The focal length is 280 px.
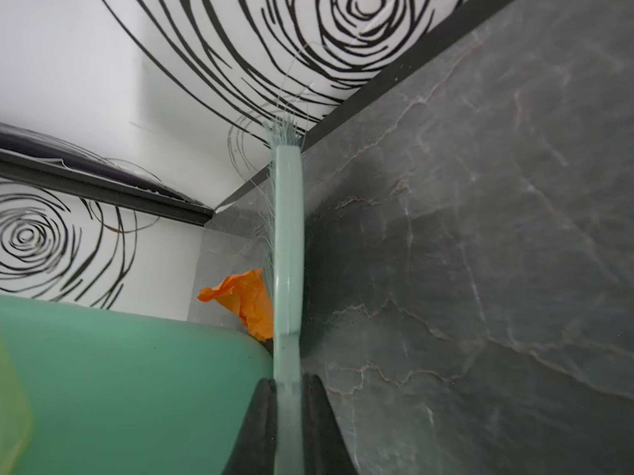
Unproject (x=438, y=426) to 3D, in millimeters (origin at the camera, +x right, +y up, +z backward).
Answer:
(41, -60, -102)

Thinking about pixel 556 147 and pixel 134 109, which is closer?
pixel 556 147

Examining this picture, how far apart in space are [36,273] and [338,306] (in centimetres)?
48.6

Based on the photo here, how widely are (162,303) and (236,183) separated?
0.247 metres

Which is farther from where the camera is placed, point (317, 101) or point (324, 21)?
point (317, 101)

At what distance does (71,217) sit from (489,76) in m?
0.547

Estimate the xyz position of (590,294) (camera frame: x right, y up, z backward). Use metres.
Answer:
(0.069, -0.013, -0.080)

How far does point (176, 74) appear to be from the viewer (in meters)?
0.233

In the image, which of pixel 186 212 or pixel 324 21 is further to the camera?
pixel 186 212

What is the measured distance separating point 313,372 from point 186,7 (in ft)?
0.767

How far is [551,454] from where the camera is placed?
7.9 centimetres

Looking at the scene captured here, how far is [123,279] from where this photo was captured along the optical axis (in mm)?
440

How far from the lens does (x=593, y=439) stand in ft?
0.245

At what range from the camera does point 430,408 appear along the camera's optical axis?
0.345 ft

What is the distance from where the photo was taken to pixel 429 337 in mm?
110

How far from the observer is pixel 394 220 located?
0.444 ft

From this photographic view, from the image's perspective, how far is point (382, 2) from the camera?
16.4cm
